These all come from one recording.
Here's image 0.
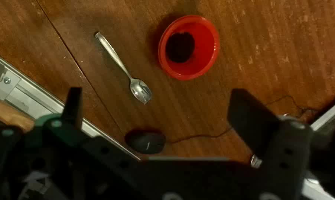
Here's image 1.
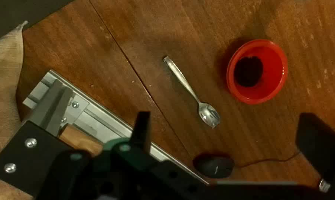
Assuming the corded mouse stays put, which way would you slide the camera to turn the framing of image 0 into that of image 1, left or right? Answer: Left.
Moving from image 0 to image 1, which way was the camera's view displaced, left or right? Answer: Left.
